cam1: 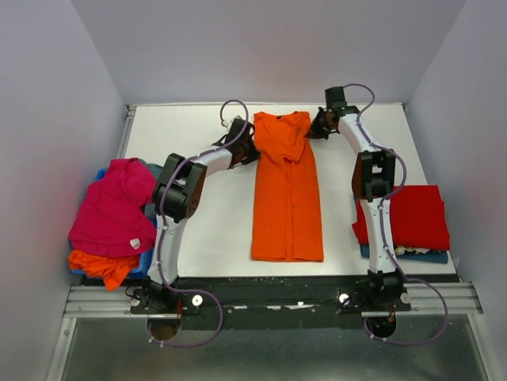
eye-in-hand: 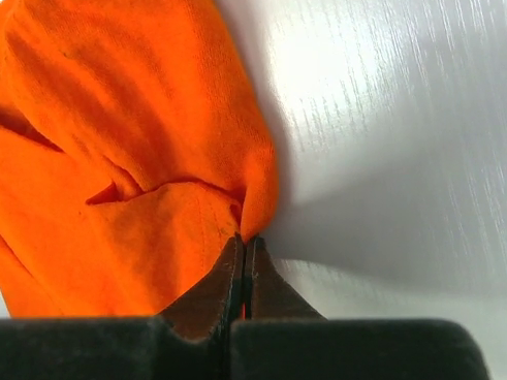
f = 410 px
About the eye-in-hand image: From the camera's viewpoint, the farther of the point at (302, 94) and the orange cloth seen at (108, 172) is the orange cloth seen at (108, 172).
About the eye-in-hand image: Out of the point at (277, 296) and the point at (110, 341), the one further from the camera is the point at (277, 296).
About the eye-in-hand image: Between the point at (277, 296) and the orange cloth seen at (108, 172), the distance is 10 centimetres.
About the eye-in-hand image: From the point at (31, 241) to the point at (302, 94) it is 17 centimetres.
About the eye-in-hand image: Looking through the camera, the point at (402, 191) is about 12 centimetres away.
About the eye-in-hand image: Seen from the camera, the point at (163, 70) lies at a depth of 14 centimetres.
